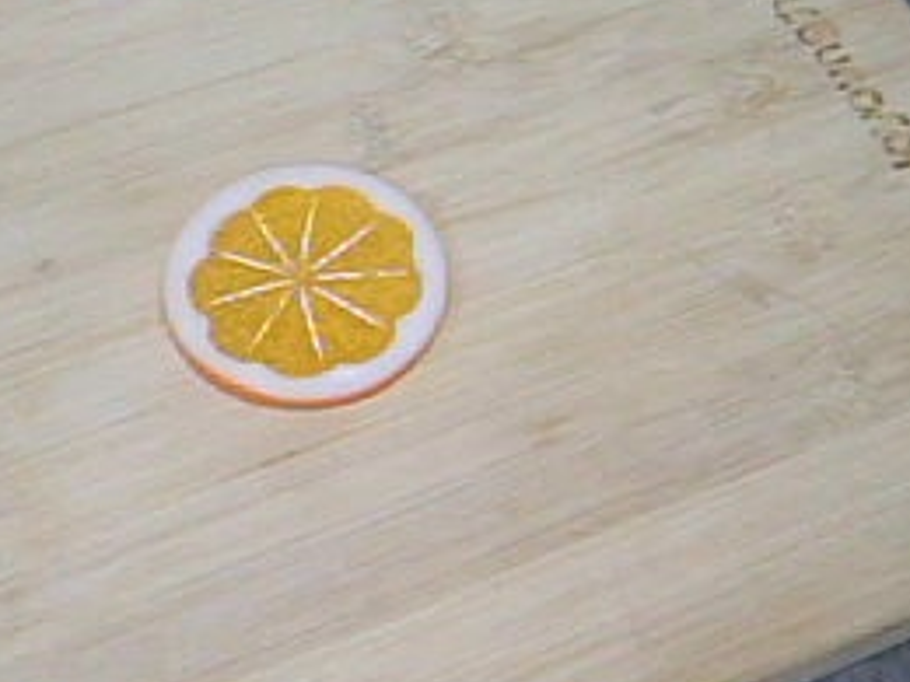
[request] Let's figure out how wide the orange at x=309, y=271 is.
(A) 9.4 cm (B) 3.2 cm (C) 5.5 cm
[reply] (C) 5.5 cm
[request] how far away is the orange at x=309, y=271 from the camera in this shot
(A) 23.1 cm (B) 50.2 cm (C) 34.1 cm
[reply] (C) 34.1 cm
